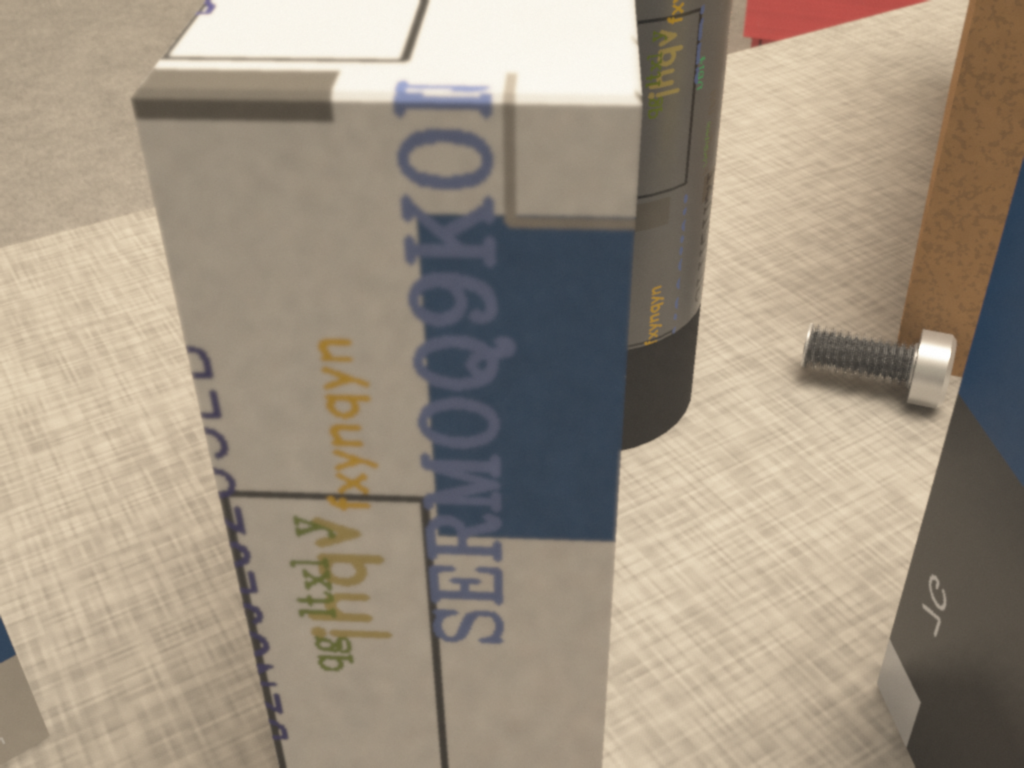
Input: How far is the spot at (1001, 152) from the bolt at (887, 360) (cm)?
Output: 7.4 cm
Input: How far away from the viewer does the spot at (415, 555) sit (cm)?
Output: 16.3 cm
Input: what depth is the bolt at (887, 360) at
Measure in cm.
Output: 38.6 cm
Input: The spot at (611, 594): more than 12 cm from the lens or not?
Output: yep
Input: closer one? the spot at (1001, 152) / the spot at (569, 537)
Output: the spot at (569, 537)
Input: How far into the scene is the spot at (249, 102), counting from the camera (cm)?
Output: 12.3 cm
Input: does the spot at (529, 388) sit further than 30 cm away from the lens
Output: nope
